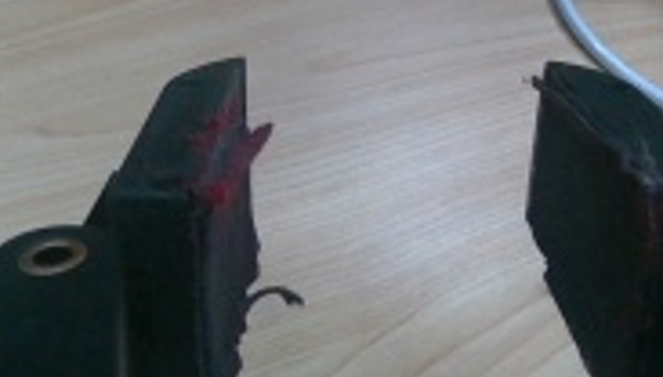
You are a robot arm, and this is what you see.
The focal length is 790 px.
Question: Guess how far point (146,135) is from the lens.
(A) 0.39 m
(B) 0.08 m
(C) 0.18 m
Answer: (B)

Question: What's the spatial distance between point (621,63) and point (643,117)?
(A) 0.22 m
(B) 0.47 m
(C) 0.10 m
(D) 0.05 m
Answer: (A)

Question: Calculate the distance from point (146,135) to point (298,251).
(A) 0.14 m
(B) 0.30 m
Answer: (A)

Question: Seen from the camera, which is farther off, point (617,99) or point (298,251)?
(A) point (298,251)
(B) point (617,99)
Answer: (A)

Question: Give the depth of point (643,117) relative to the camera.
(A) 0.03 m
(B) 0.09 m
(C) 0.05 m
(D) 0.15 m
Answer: (B)

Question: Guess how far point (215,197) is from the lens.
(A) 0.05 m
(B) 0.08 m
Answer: (B)

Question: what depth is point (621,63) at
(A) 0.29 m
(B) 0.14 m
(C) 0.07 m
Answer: (A)

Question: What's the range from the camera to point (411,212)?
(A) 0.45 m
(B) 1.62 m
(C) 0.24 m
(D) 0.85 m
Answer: (C)

